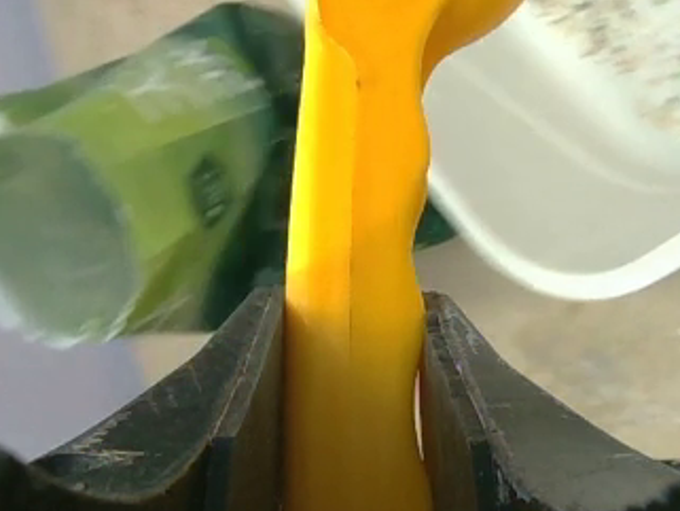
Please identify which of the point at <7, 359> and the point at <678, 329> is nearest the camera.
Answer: The point at <678, 329>.
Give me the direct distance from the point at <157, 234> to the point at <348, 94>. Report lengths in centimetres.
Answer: 17.2 cm.
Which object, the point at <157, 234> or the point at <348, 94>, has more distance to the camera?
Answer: The point at <157, 234>.
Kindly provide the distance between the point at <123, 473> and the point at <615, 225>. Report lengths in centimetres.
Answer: 22.7 cm.
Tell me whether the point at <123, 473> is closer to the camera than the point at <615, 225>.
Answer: Yes.
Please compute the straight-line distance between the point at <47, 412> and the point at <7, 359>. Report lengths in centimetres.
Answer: 6.7 cm.
